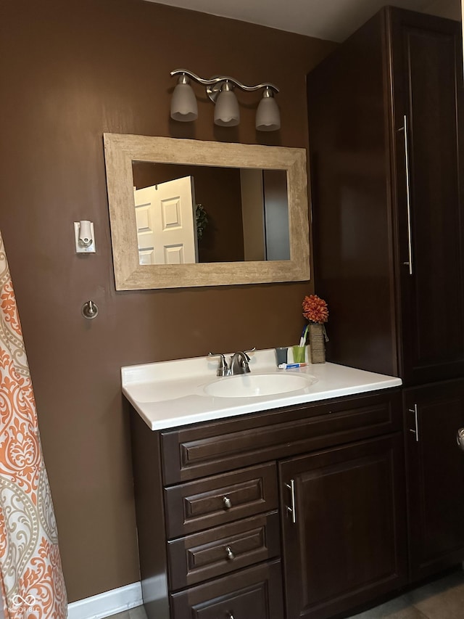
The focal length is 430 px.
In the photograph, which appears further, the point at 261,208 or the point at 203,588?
the point at 261,208

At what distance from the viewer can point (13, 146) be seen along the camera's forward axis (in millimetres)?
1584

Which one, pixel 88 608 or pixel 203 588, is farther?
pixel 88 608

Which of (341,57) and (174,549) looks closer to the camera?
(174,549)

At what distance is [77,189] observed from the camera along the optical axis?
5.50 feet

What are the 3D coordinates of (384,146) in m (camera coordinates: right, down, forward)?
(0.58, -0.61, 1.61)

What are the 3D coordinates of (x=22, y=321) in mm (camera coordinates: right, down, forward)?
(-792, 44, 1619)

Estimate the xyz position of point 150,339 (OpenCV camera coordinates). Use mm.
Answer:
(-345, 126, 1810)

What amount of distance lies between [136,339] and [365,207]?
42.6 inches

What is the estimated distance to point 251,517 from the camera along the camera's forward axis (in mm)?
1379

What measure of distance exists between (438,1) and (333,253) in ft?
4.06

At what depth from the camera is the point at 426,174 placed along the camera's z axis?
1.65 metres

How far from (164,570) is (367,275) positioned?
1.29 meters

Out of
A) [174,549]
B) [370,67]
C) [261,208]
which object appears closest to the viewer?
[174,549]

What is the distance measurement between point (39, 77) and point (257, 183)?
959mm

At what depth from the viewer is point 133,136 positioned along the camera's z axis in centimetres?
173

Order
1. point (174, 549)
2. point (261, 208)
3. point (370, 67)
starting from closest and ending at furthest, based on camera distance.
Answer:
point (174, 549)
point (370, 67)
point (261, 208)

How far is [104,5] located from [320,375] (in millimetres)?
1714

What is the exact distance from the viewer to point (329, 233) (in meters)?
1.98

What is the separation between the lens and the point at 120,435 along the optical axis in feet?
5.78

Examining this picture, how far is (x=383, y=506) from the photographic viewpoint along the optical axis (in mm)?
1609

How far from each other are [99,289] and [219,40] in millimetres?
1218

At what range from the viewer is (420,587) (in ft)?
5.84
